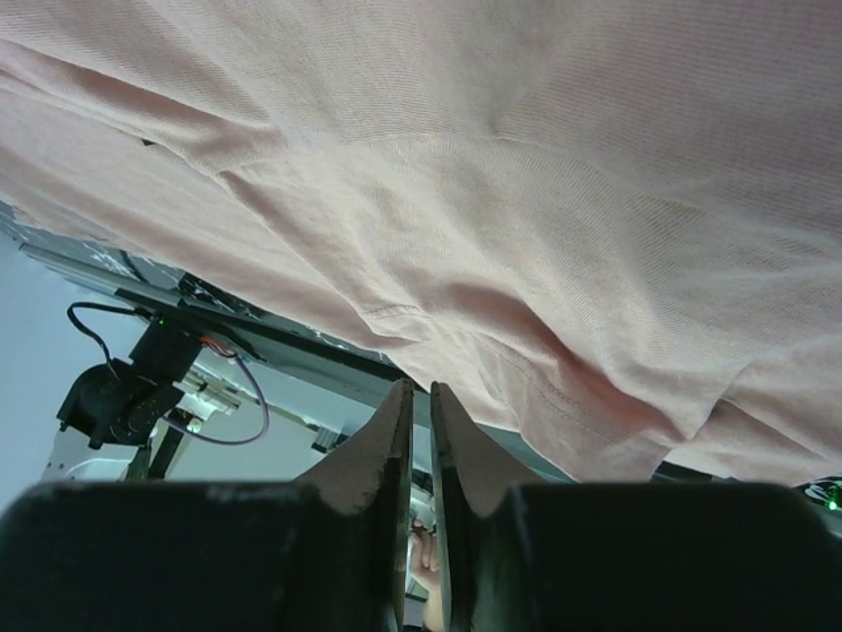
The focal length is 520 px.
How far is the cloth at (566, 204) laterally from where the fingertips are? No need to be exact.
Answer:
About 3 cm to the right.
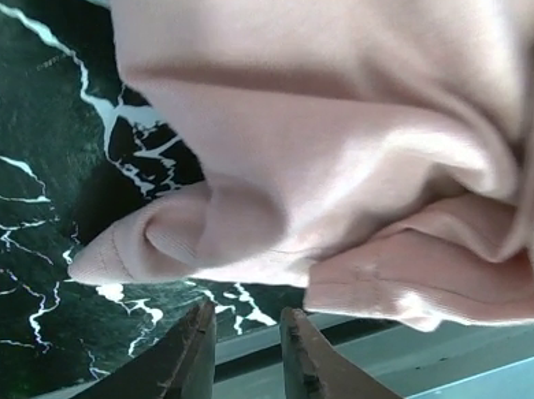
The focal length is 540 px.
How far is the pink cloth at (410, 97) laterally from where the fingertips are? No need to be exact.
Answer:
About 4 cm to the right.
